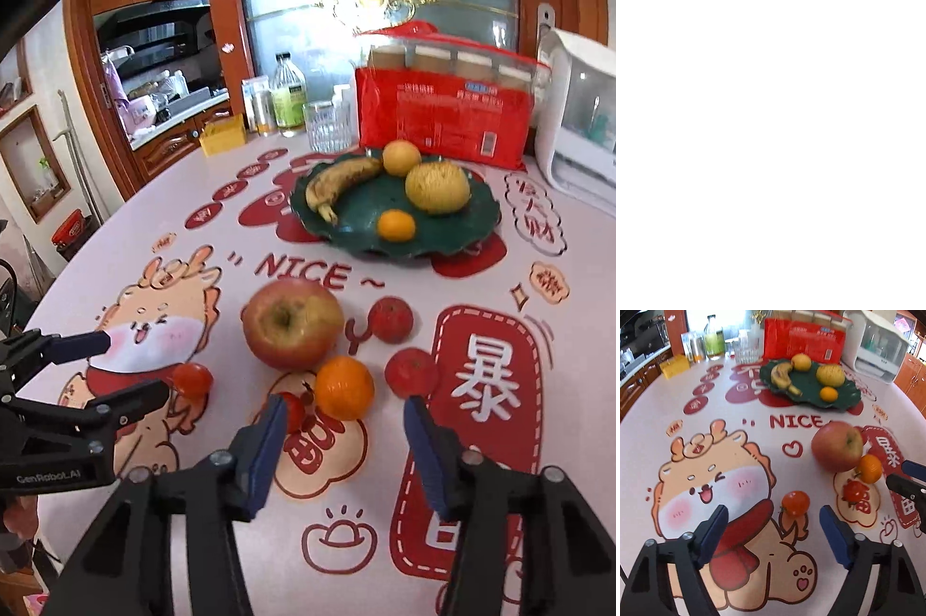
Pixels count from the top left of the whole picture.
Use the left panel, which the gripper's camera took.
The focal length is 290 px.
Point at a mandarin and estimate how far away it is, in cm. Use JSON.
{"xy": [345, 387], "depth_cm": 15.8}
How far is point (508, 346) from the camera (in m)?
0.20
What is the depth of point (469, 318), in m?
0.22
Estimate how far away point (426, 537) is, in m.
0.13
